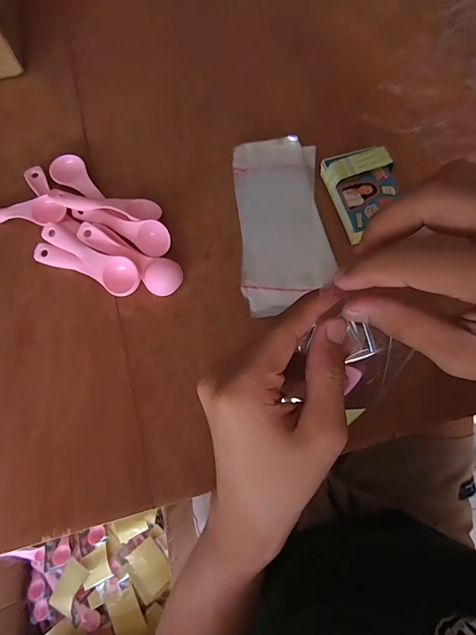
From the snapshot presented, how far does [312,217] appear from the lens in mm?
417

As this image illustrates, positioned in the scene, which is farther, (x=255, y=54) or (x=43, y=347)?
(x=255, y=54)

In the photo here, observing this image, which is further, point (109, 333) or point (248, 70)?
point (248, 70)

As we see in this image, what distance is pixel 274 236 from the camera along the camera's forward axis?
409 millimetres

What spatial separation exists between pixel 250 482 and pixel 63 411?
0.233 metres

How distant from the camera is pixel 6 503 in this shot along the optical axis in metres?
0.325

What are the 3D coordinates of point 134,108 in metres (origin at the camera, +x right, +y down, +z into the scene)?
(-0.128, -0.260, 0.473)

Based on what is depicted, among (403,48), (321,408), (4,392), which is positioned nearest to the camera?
(321,408)

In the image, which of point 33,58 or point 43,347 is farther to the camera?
point 33,58

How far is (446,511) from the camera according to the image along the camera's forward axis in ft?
1.624

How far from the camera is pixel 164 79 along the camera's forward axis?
1.595 feet

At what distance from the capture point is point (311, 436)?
190mm

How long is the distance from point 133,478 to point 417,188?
31.0cm

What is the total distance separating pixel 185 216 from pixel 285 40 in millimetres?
296

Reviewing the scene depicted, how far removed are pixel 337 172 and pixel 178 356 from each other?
0.247 meters

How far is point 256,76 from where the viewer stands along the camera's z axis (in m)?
0.485

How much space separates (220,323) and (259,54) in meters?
0.375

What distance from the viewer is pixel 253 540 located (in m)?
0.212

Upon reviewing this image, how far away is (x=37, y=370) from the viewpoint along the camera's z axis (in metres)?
0.369

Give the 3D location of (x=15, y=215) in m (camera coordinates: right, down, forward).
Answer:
(-0.238, -0.109, 0.408)

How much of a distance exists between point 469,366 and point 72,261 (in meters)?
0.359

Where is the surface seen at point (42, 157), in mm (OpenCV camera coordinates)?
(-231, -190, 451)

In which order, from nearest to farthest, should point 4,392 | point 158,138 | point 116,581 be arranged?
point 4,392
point 158,138
point 116,581
